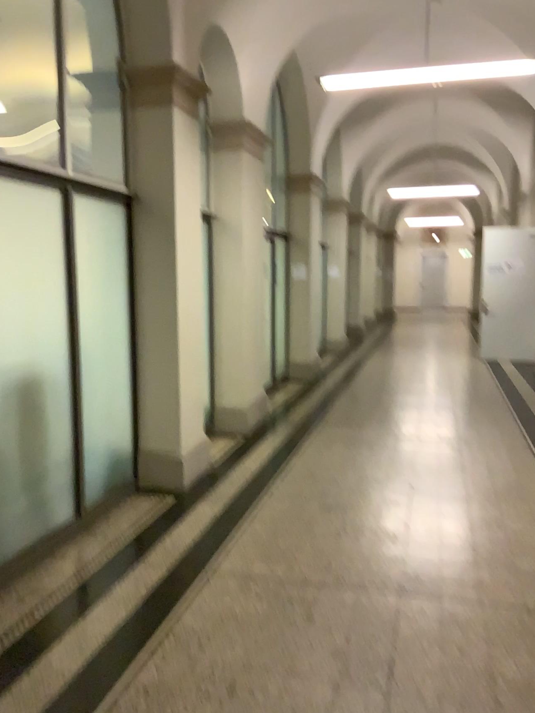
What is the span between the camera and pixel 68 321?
3.98m

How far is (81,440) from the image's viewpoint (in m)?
4.18

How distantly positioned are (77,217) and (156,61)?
1426 millimetres

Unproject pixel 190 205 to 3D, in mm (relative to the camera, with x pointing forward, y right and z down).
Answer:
(4928, -573, -1123)

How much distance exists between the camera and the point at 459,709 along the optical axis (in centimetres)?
255

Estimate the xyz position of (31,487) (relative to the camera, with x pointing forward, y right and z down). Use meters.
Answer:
(3.66, -1.31, 0.72)

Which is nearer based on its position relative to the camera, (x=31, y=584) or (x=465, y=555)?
(x=31, y=584)

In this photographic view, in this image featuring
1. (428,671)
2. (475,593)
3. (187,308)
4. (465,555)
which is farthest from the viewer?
(187,308)

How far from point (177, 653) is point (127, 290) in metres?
2.66

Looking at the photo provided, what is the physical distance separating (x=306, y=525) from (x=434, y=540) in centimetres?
83

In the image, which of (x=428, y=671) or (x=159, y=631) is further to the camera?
(x=159, y=631)

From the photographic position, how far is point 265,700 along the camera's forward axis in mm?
2603

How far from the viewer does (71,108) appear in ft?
12.9

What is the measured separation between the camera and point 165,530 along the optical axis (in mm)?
4375

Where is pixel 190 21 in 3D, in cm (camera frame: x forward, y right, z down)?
(481, -56, -244)

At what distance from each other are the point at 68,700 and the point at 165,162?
3.47 metres

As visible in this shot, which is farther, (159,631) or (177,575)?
(177,575)

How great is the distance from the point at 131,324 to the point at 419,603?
2.72 meters

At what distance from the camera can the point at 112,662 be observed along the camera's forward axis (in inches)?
113

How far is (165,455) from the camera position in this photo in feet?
16.4

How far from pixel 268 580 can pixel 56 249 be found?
7.30 feet

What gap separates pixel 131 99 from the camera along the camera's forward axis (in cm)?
473

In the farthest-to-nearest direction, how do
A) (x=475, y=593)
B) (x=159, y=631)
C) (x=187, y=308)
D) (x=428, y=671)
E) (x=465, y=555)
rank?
(x=187, y=308) → (x=465, y=555) → (x=475, y=593) → (x=159, y=631) → (x=428, y=671)
